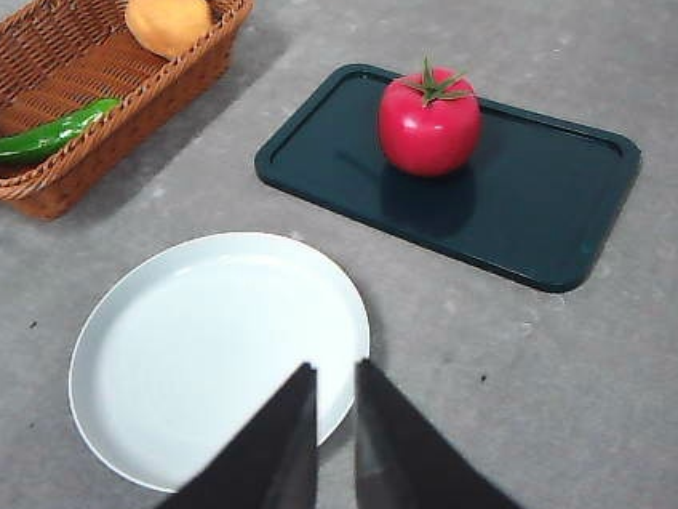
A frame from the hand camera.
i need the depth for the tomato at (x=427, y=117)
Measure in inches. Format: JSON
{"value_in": 19.8}
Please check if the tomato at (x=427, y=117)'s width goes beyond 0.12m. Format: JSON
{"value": false}
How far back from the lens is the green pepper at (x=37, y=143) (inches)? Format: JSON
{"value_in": 22.2}
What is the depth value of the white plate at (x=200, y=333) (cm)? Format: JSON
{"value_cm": 46.9}
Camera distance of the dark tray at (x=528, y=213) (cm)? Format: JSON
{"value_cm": 51.6}
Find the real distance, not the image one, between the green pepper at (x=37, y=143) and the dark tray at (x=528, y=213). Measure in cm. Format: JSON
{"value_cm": 37.8}
